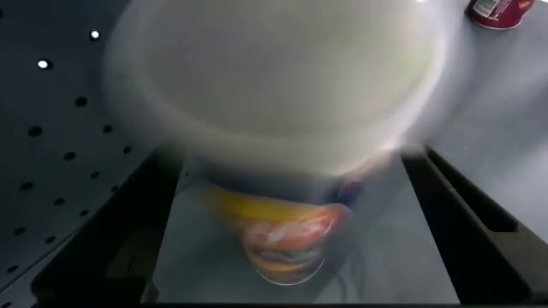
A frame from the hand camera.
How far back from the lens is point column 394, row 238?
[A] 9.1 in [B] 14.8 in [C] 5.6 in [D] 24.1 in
A
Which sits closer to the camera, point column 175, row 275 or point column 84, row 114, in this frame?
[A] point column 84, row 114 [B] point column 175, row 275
A
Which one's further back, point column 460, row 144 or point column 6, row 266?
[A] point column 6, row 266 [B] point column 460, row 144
B
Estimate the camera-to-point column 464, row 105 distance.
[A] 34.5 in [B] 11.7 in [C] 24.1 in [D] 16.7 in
B
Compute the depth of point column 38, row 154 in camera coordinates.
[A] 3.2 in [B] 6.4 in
B
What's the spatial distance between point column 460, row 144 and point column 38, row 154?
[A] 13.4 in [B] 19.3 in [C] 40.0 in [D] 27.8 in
A
